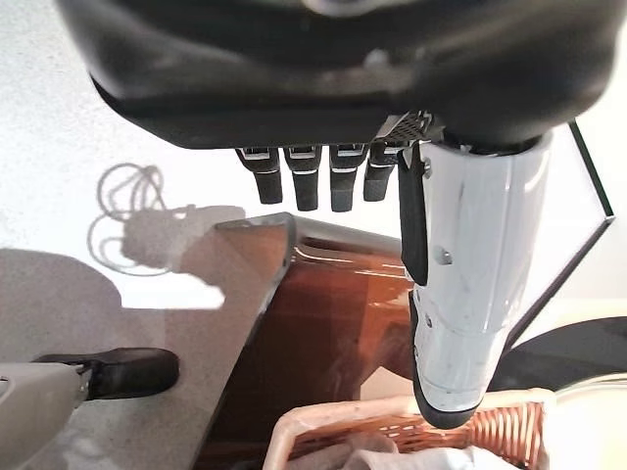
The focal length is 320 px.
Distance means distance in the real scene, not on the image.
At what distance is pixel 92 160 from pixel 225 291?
271mm

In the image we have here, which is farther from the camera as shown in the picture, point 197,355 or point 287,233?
point 197,355

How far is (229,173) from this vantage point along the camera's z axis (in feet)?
1.766

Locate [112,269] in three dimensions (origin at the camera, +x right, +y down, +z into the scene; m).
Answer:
(-0.295, 0.055, 0.446)

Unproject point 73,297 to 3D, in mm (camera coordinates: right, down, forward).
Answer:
(-332, 89, 423)

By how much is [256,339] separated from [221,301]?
0.832ft

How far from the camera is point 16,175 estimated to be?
1.368 ft

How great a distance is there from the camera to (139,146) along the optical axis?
48.4cm

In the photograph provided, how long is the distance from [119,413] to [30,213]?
11.50 inches

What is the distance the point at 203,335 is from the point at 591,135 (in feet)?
5.134

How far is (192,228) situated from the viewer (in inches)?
19.65

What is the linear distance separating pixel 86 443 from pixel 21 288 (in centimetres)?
21.7

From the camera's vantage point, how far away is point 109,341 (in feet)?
1.423

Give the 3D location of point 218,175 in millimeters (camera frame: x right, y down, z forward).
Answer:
(-173, -91, 530)

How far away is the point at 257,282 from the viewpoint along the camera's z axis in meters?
0.537

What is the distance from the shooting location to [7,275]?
398 mm

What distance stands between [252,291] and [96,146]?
31.6 centimetres

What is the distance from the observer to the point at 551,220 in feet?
3.733

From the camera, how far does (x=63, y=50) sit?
0.465 m

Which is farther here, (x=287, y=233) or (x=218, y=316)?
(x=218, y=316)
